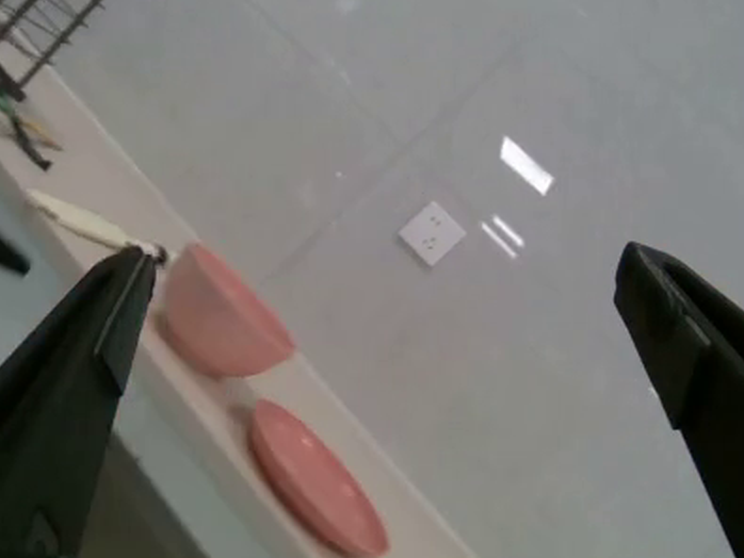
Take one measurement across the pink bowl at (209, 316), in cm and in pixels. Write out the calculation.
Physical size ≈ 12.7 cm
Edges: (168, 275), (264, 371)
Size in the image = √((264 − 168)² + (371 − 275)²) = 136 px
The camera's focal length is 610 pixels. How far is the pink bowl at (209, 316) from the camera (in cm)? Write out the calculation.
Depth = focal length × physical size / size in the image = 610 × 12.7 / 136 = 57.0 cm
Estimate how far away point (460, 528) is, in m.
0.991
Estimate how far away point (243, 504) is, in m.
0.452
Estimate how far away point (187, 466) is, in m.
0.470
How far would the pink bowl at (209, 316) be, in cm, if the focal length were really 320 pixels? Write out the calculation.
Depth = focal length × physical size / size in the image = 320 × 12.7 / 136 = 29.9 cm
